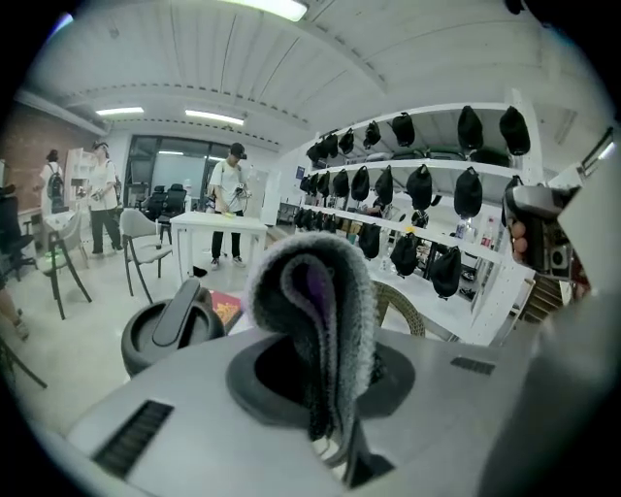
Estimate how far from the lens the point at (x=258, y=214) is. Give it in meters. No need to be exact. 4.3
Assess if the point at (x=185, y=197) is at a larger distance from the camera than the point at (x=397, y=180). Yes or no? Yes
How far are the point at (x=217, y=236) and the point at (x=192, y=271) from each other? Give it in meters. No need to be exact. 0.6
